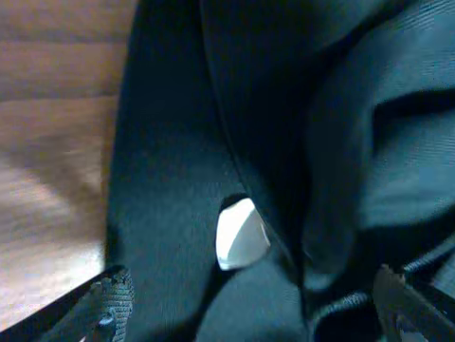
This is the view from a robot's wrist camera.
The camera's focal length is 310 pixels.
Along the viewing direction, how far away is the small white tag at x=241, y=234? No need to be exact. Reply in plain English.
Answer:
Maybe 12cm.
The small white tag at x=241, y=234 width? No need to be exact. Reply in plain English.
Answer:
I'd say 2cm.
